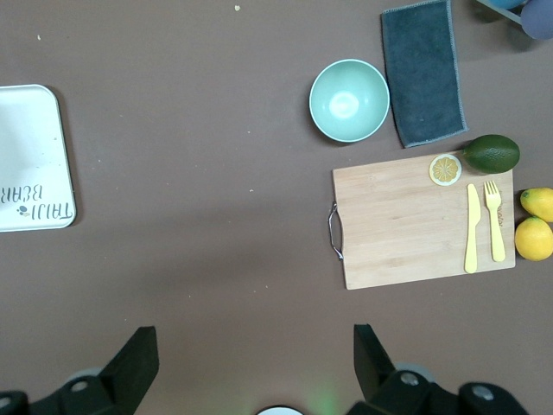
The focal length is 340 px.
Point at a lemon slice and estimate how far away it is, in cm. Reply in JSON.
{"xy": [444, 170], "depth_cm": 61.0}
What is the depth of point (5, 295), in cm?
67.0
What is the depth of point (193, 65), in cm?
59.3
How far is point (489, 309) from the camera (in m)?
0.666
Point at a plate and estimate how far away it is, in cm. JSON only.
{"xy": [37, 201], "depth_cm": 63.3}
